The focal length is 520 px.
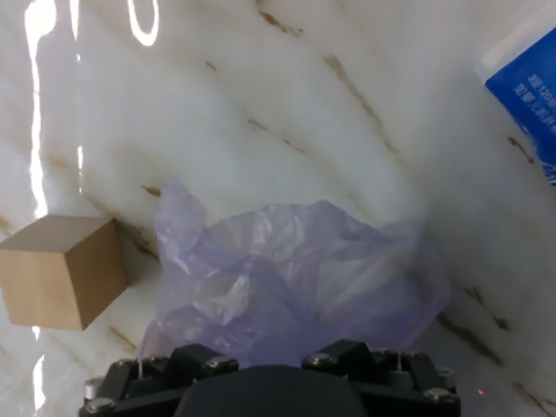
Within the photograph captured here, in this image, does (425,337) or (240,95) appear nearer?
(240,95)

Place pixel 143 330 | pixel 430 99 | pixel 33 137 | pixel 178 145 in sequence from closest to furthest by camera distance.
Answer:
pixel 430 99 < pixel 178 145 < pixel 33 137 < pixel 143 330

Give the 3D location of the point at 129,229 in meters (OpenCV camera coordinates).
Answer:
(-0.109, 0.016, 0.383)

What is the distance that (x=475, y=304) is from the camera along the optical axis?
34.5 centimetres

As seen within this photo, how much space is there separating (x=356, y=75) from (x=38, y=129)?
0.731 ft

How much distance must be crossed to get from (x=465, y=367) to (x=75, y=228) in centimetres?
28.8

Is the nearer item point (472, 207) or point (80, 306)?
point (472, 207)

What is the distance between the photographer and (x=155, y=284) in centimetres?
39.8

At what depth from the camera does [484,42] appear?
0.28 m

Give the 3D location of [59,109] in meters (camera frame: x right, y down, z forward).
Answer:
(-0.149, -0.067, 0.357)

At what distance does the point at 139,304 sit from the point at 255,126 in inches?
6.92

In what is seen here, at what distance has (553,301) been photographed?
0.33m

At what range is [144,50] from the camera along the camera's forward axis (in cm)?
32.7

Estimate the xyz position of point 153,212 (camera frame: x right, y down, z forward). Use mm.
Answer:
(-89, 3, 374)

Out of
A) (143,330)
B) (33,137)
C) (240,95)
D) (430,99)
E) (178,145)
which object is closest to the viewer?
(430,99)

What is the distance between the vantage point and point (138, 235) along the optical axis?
0.38 meters

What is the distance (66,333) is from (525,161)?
37.0 cm

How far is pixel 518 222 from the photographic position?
0.32 meters

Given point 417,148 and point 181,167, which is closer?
point 417,148

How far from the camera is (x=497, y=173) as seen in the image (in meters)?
0.31

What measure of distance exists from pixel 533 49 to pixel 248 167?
17.7 centimetres

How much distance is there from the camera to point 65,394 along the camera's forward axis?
0.47m

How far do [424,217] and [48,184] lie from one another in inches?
10.50
